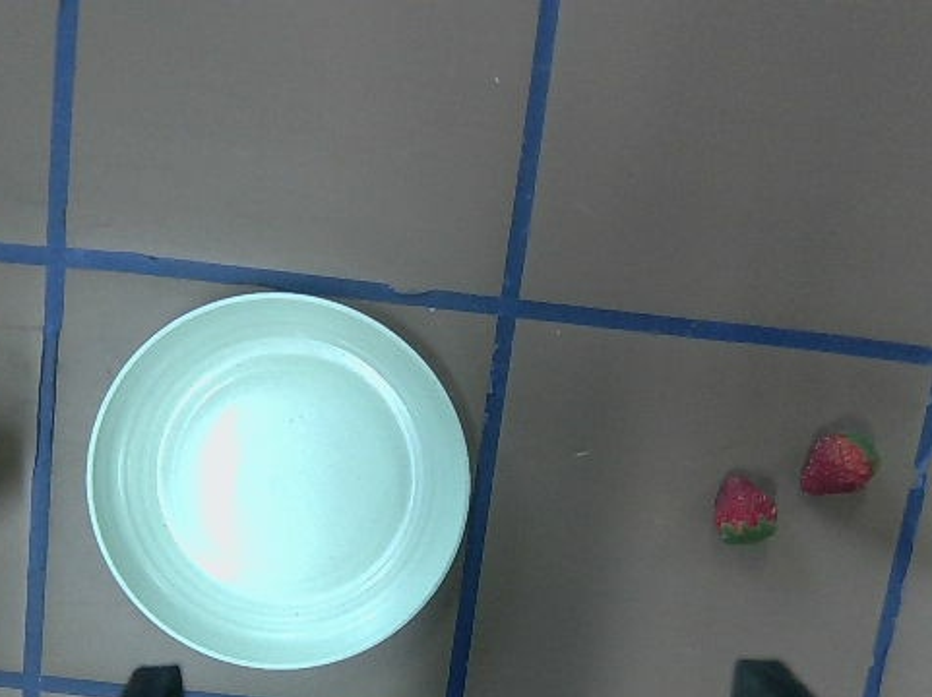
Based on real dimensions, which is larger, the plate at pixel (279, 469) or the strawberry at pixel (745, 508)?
the plate
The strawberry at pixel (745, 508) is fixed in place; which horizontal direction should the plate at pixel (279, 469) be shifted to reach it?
right
